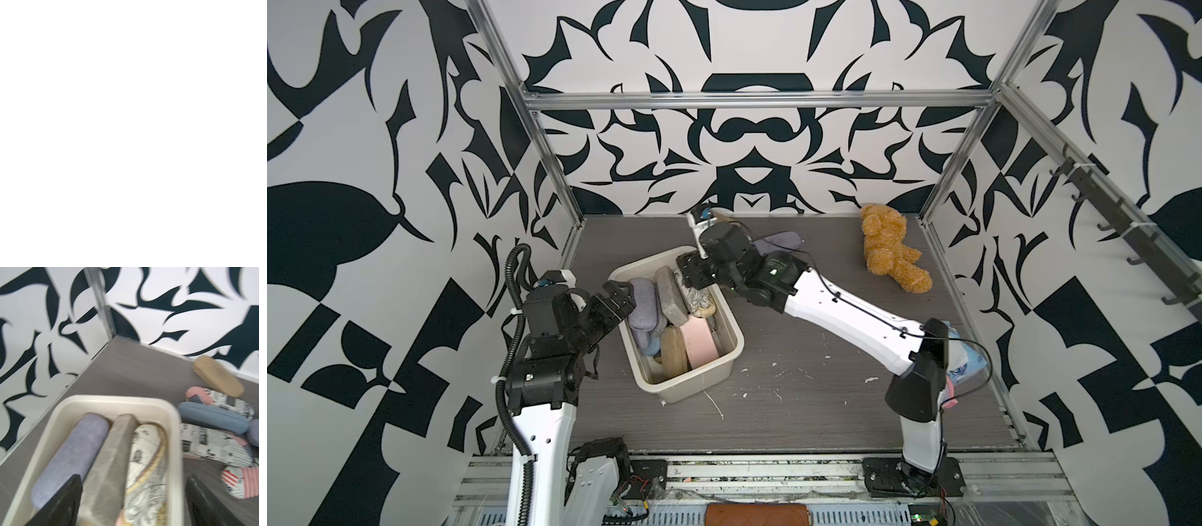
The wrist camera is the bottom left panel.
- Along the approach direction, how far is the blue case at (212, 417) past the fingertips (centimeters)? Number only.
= 22.6
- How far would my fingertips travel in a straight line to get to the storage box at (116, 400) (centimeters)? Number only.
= 18.5
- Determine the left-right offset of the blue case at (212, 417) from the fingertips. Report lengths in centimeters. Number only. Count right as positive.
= +17.8
